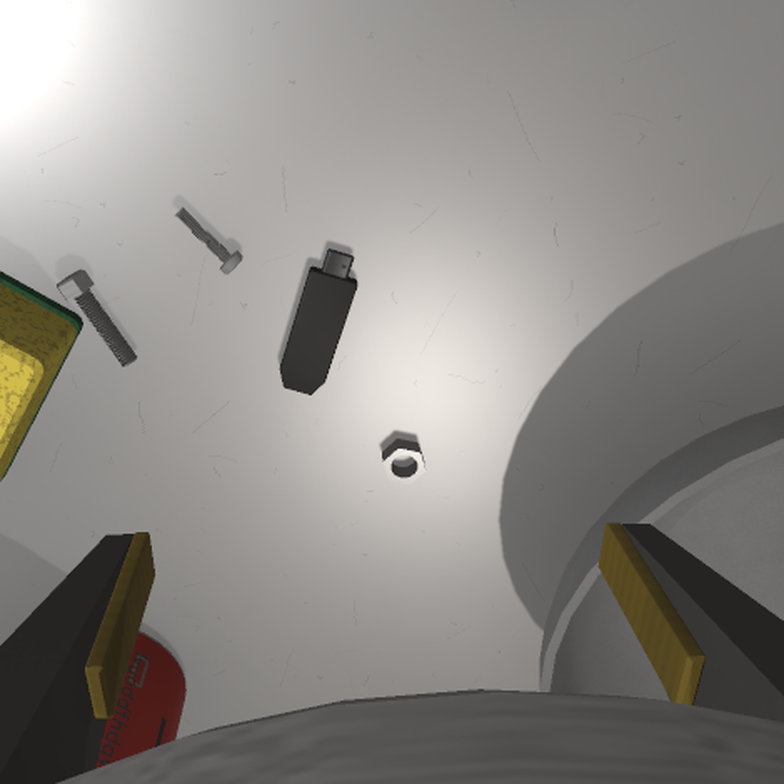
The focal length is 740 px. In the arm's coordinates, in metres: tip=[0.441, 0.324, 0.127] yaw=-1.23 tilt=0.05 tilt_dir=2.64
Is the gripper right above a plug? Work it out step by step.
Plug: at (319, 324)
Going straight down, the gripper lands at: (359, 277)
Offset right in the picture ≈ -0.012 m
Offset up in the picture ≈ -0.013 m
Picture right, in the arm's axes = (cos(yaw), sin(yaw)) = (cos(-1.23), sin(-1.23)) = (0.334, -0.942)
Picture up, in the arm's axes = (-sin(yaw), cos(yaw)) = (0.942, 0.334)
Move = offset right * picture right + offset up * picture up = -0.012 * (0.334, -0.942) + (-0.013) * (0.942, 0.334) = (-0.016, 0.007) m
New position = tip + move = (0.441, 0.324) + (-0.016, 0.007) = (0.425, 0.331) m
Length of the move = sqrt((-0.016)^2 + 0.007^2) = 0.017 m
Lined up (within 0.02 m)? 0.017 < 0.02, so yes
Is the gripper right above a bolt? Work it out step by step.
Bolt: at (211, 242)
Going straight down, the gripper lands at: (359, 277)
Offset right in the picture ≈ -0.043 m
Offset up in the picture ≈ 0.012 m
Picture right, in the arm's axes = (cos(yaw), sin(yaw)) = (cos(-1.23), sin(-1.23)) = (0.334, -0.942)
Picture up, in the arm's axes = (-sin(yaw), cos(yaw)) = (0.942, 0.334)
Move = offset right * picture right + offset up * picture up = -0.043 * (0.334, -0.942) + 0.012 * (0.942, 0.334) = (-0.003, 0.045) m
New position = tip + move = (0.441, 0.324) + (-0.003, 0.045) = (0.438, 0.369) m
Length of the move = sqrt((-0.003)^2 + 0.045^2) = 0.045 m
Lined up (within 0.02 m)? 0.045 >= 0.02, so no
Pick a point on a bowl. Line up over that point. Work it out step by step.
Bowl: at (729, 527)
Going straight down, the gripper lands at: (359, 277)
Offset right in the picture ≈ 0.127 m
Offset up in the picture ≈ -0.091 m
Picture right, in the arm's axes = (cos(yaw), sin(yaw)) = (cos(-1.23), sin(-1.23)) = (0.334, -0.942)
Picture up, in the arm's axes = (-sin(yaw), cos(yaw)) = (0.942, 0.334)
Move = offset right * picture right + offset up * picture up = 0.127 * (0.334, -0.942) + (-0.091) * (0.942, 0.334) = (-0.043, -0.150) m
New position = tip + move = (0.441, 0.324) + (-0.043, -0.150) = (0.398, 0.174) m
Length of the move = sqrt((-0.043)^2 + (-0.150)^2) = 0.156 m
Already lined up (within 0.02 m)? 0.156 >= 0.02, so no
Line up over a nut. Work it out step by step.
Nut: at (407, 471)
Going straight down, the gripper lands at: (359, 277)
Offset right in the picture ≈ 0.016 m
Offset up in the picture ≈ -0.067 m
Picture right, in the arm's axes = (cos(yaw), sin(yaw)) = (cos(-1.23), sin(-1.23)) = (0.334, -0.942)
Picture up, in the arm's axes = (-sin(yaw), cos(yaw)) = (0.942, 0.334)
Move = offset right * picture right + offset up * picture up = 0.016 * (0.334, -0.942) + (-0.067) * (0.942, 0.334) = (-0.058, -0.037) m
New position = tip + move = (0.441, 0.324) + (-0.058, -0.037) = (0.383, 0.287) m
Length of the move = sqrt((-0.058)^2 + (-0.037)^2) = 0.069 m
Already lined up (within 0.02 m)? 0.069 >= 0.02, so no
